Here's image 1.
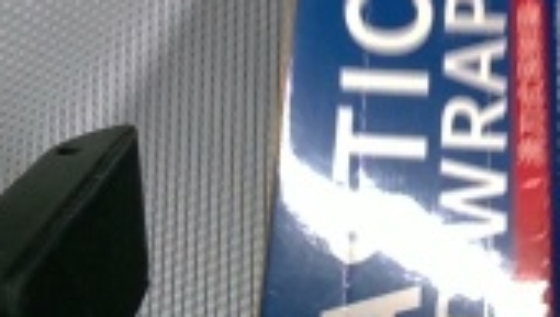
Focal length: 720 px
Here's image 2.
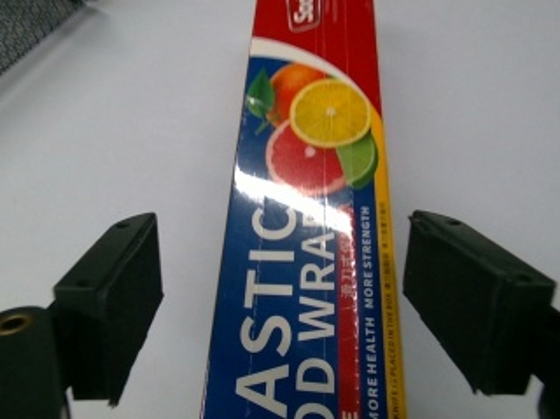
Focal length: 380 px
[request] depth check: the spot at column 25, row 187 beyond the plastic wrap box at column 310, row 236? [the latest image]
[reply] yes
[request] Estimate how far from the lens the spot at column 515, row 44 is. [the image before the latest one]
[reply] Roughly 11.1cm.
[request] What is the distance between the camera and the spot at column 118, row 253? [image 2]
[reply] Approximately 7.4cm.
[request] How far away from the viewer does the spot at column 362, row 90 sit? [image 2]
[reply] About 14.3cm.
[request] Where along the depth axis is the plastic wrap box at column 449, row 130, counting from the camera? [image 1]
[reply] The camera is 10.9cm from the plastic wrap box at column 449, row 130.
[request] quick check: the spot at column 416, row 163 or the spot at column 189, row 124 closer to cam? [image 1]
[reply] Looks like the spot at column 416, row 163.
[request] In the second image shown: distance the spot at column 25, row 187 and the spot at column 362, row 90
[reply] Somewhere around 18.2cm.
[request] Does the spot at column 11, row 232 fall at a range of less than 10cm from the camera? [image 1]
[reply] yes
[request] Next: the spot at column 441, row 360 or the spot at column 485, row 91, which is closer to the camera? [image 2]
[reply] It looks like the spot at column 441, row 360 is nearer.
